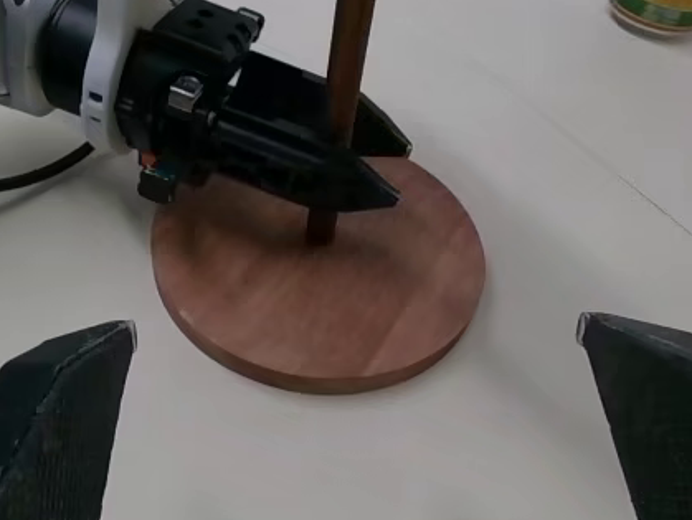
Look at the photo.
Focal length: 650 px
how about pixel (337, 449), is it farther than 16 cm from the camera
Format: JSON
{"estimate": true}
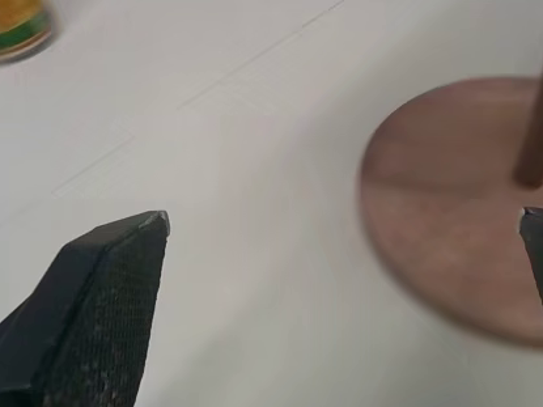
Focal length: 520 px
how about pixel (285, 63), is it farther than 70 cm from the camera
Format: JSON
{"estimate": false}
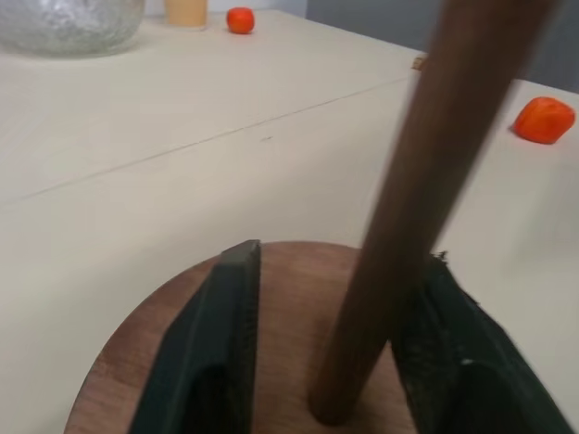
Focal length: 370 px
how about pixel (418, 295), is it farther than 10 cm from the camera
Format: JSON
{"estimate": false}
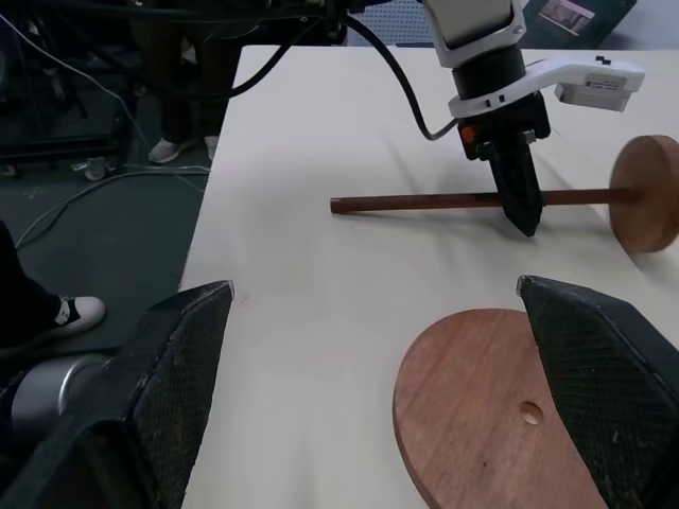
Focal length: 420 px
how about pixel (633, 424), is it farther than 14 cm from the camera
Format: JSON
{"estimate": false}
